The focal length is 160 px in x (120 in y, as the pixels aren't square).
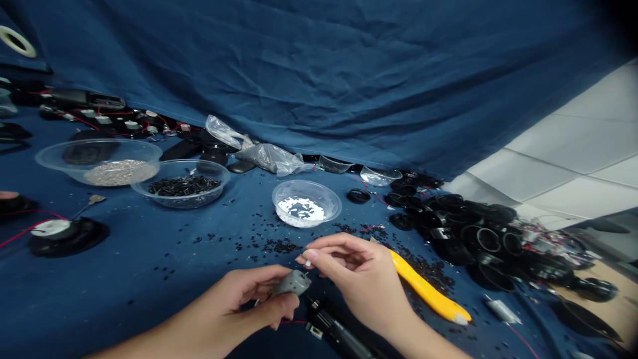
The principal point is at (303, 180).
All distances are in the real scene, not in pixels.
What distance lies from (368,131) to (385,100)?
0.356 ft

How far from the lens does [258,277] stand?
157mm

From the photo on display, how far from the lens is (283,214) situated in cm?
31.9

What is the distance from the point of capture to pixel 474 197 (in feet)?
1.776

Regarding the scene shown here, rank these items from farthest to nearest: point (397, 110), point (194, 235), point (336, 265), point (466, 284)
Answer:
point (397, 110) > point (466, 284) > point (194, 235) > point (336, 265)

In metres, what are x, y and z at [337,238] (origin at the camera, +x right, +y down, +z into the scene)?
(0.036, 0.082, 0.170)

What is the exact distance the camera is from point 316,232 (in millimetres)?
313

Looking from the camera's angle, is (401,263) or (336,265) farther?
(401,263)

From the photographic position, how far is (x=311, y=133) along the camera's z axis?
504 millimetres

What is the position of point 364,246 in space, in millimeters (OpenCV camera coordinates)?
(62, 90, 163)

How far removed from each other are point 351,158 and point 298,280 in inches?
18.29

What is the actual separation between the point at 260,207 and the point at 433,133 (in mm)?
549

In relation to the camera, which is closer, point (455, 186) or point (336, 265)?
point (336, 265)

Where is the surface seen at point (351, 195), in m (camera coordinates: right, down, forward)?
(0.127, 0.056, 0.430)

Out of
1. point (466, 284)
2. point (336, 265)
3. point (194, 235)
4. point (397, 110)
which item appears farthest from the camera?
point (397, 110)

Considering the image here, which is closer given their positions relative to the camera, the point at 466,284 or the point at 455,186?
the point at 466,284

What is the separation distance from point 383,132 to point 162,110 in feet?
2.140

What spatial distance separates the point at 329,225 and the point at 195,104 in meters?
0.567

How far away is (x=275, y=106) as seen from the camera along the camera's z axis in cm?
44.4

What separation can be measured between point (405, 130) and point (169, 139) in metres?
0.680

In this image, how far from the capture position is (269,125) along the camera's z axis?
19.22 inches

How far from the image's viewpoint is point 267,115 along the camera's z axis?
18.28 inches

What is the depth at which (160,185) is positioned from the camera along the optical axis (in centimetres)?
28.2
